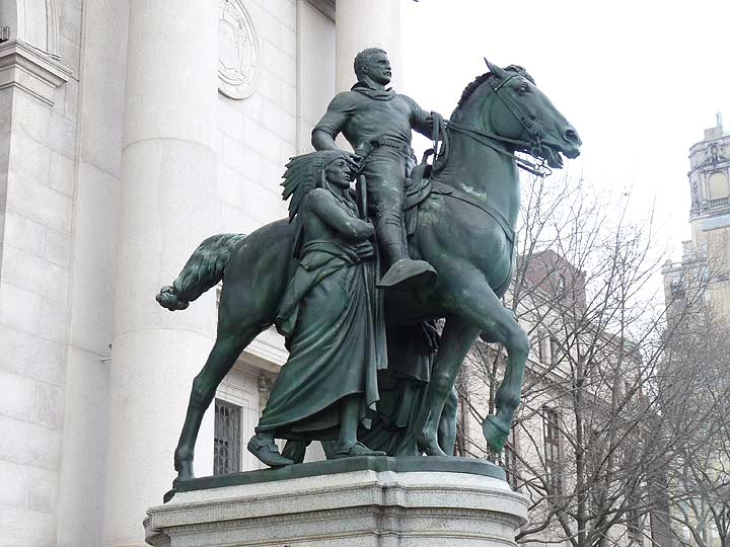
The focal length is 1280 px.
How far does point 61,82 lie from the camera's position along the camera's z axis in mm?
17750

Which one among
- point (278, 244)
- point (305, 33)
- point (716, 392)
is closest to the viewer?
point (278, 244)

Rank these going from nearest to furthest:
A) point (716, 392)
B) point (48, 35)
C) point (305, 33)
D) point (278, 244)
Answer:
1. point (278, 244)
2. point (48, 35)
3. point (305, 33)
4. point (716, 392)

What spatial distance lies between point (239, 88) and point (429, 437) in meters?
13.0

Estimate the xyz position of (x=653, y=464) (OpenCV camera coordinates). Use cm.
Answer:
(586, 388, 2598)

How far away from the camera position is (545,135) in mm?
9516

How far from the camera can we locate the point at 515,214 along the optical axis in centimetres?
959

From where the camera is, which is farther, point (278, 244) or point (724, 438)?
point (724, 438)

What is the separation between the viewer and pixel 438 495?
26.3 ft

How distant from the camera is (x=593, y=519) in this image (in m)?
24.4

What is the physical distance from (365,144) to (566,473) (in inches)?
737

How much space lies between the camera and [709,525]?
43.9 m

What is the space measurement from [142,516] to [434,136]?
7.44 m

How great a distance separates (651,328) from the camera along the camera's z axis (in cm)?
2777

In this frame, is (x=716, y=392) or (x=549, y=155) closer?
(x=549, y=155)

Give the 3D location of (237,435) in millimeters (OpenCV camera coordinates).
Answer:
(-2022, 2570, 20328)

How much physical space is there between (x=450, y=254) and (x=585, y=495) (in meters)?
15.8

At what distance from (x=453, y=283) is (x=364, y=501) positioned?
5.91 ft

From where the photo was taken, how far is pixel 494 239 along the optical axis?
9148mm

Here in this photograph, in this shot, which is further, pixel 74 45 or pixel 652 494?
pixel 652 494

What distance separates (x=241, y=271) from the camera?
9656 mm

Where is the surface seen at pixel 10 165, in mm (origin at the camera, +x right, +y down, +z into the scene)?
(-4626, -1410, 16703)

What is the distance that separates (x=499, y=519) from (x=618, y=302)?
1993cm
